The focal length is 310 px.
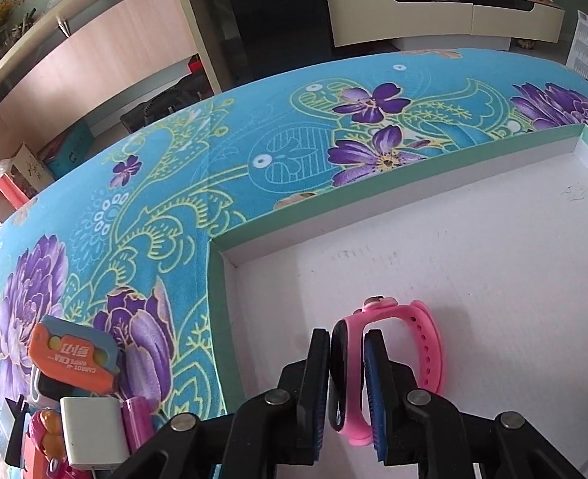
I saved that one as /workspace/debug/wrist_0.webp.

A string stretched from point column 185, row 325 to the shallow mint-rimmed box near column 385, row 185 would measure 14.7 cm.
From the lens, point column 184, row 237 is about 21.4 cm away.
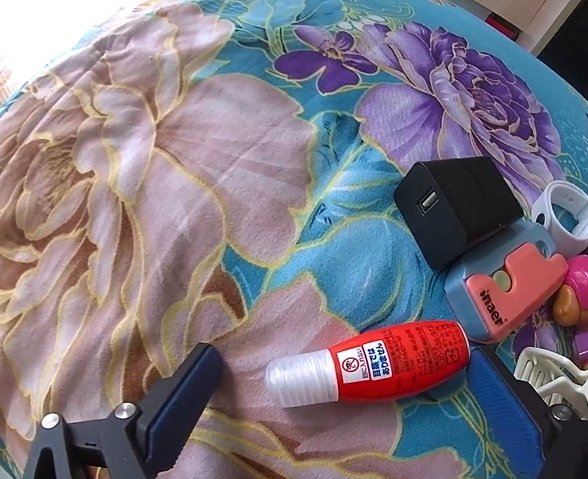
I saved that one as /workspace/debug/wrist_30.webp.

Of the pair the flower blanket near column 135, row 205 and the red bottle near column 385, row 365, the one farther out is the flower blanket.
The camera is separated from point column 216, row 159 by 14.0 cm.
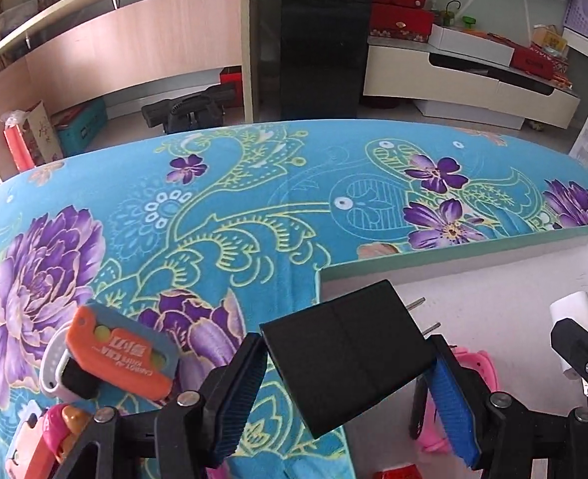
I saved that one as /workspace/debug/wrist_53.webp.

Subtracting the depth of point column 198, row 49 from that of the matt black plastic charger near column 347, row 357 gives -100.2 cm.
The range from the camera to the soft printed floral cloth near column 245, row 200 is 25.7 cm.
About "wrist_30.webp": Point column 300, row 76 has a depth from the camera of 16.8 cm.
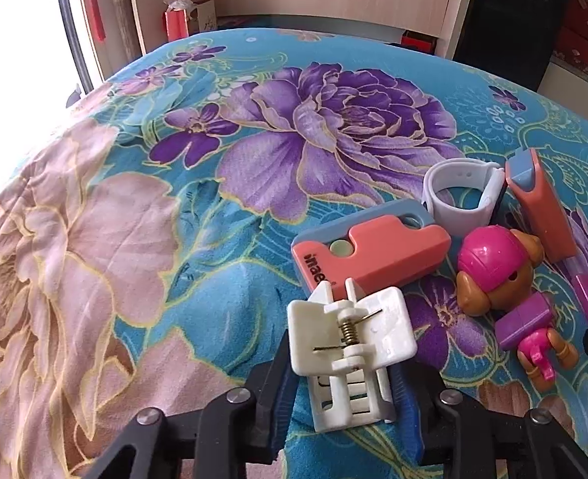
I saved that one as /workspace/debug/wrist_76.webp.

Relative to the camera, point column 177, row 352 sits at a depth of 12.2 cm.
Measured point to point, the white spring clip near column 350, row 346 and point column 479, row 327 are 7.7 cm apart.
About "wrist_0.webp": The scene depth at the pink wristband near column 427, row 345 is 12.3 cm.
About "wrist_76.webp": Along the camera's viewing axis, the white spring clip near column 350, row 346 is 8.8 cm out.
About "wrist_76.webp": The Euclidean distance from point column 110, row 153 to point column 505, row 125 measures 33.6 cm.
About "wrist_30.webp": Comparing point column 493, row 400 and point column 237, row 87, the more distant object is point column 237, row 87.
